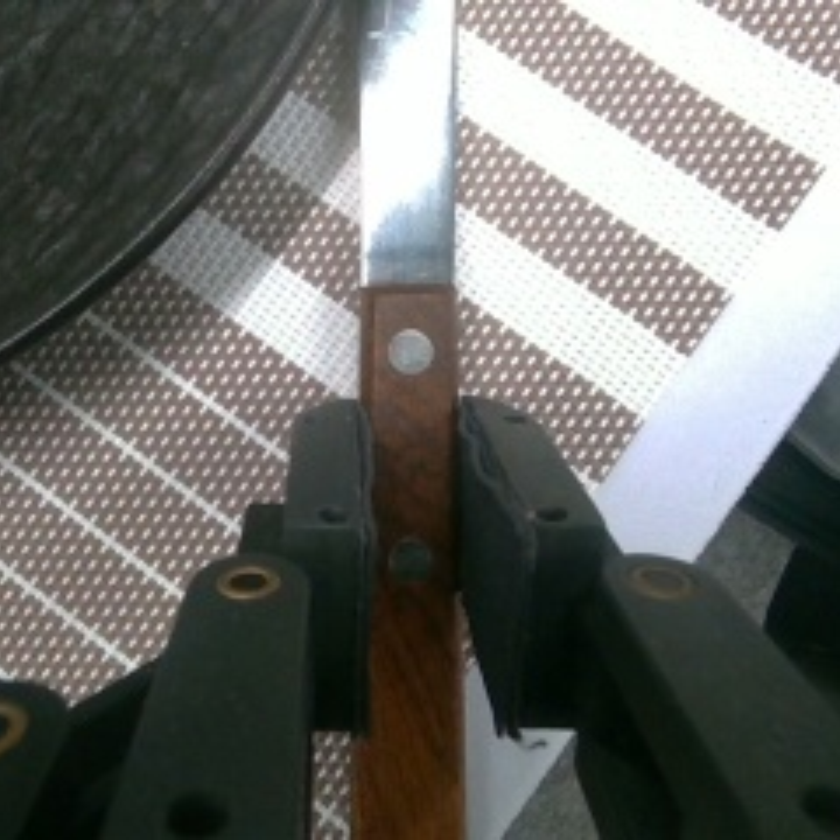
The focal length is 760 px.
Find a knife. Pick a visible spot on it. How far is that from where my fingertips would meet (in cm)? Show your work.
Where the fingertips would meet: pixel (395, 470), depth: about 11.4 cm
Knife: pixel (407, 757), depth: about 8.8 cm
Forward = object depth - fingertip depth = 8.8 - 11.4 = -2.6 cm
Right of the fingertips: about -0.1 cm
Down from the fingertips: about 3.2 cm
Distance = sqrt(forward^2 + right^2 + down^2) = sqrt((-2.6)^2 + (-0.1)^2 + 3.2^2) = 4.1 cm
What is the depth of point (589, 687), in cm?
7.2
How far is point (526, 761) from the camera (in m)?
0.10
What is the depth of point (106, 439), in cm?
11.4
